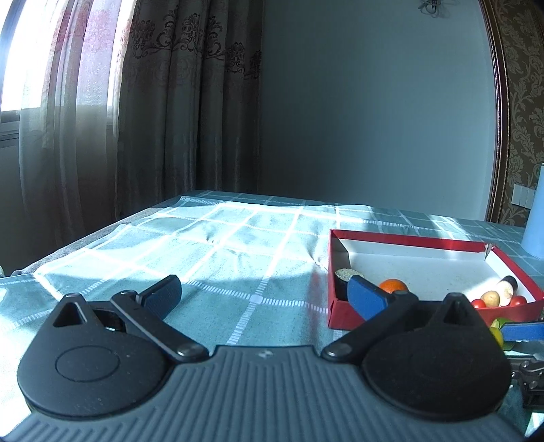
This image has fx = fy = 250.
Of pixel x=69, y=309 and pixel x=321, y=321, pixel x=69, y=309 is higher.
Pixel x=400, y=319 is 10.9 cm above the table.
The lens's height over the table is 16.3 cm.
